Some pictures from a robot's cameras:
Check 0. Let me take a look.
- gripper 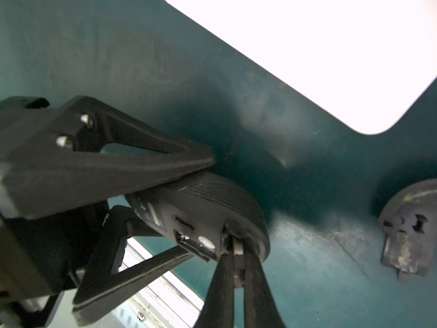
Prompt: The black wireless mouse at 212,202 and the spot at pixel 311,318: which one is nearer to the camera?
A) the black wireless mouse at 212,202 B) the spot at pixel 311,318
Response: A)

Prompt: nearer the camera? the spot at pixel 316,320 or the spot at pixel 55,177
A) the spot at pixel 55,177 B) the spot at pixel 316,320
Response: A)

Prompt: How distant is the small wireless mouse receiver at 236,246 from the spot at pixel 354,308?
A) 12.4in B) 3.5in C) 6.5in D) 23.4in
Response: B)

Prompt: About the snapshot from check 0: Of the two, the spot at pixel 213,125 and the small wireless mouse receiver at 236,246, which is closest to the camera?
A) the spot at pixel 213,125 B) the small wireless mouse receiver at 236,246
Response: B)

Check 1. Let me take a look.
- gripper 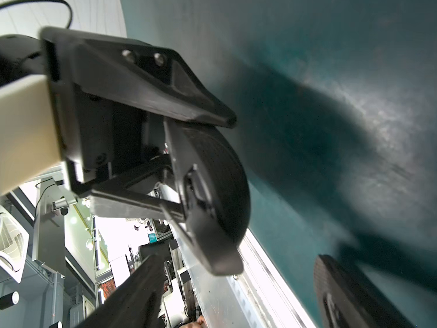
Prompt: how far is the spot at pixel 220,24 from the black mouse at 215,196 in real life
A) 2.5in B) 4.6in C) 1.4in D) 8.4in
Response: B)

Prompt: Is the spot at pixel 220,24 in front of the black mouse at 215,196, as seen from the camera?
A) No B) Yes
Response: A)

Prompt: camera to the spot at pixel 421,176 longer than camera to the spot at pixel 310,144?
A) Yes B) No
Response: B)

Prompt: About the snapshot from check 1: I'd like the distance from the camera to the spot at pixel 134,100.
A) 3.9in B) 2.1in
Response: A)

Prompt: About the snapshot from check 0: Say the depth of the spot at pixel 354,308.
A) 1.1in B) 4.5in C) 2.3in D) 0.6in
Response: B)

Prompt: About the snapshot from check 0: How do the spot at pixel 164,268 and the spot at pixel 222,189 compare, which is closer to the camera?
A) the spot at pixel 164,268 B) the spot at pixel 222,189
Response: B)

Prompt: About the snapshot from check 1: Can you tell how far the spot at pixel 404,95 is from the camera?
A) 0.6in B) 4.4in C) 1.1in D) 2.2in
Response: D)

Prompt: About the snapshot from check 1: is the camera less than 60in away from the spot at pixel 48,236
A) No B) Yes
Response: B)

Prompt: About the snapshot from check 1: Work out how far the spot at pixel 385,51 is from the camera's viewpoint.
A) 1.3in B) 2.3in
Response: B)

